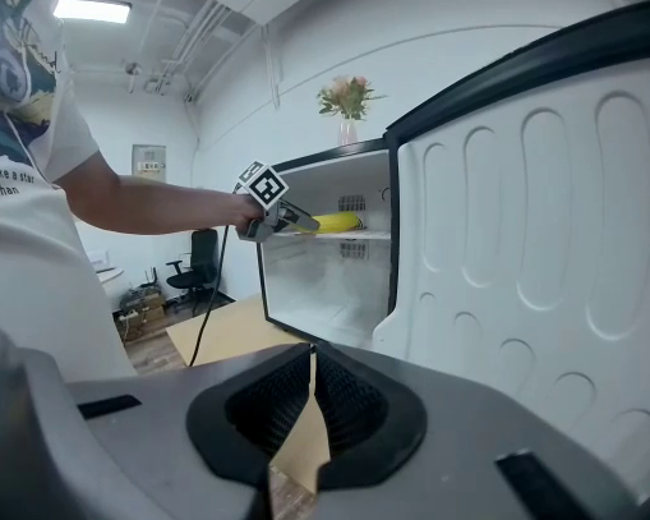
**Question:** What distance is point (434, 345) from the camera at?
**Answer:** I'd estimate 22 cm.

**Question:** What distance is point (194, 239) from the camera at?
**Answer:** I'd estimate 228 cm.

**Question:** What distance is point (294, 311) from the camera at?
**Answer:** I'd estimate 61 cm.

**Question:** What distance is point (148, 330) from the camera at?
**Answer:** I'd estimate 158 cm.

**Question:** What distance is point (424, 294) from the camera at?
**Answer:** I'd estimate 24 cm.

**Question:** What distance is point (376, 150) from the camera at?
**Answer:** I'd estimate 30 cm.

